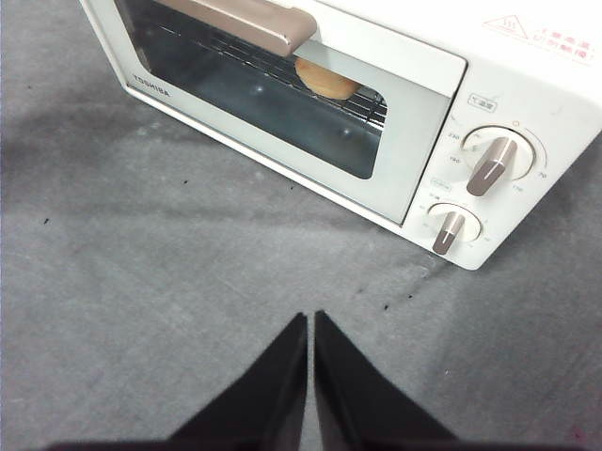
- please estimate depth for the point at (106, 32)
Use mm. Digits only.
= 356
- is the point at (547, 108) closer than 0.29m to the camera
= yep
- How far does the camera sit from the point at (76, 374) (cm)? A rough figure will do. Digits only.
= 32
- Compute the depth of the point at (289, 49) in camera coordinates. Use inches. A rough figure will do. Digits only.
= 8
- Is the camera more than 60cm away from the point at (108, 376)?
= nope
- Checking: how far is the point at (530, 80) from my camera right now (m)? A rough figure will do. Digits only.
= 0.19
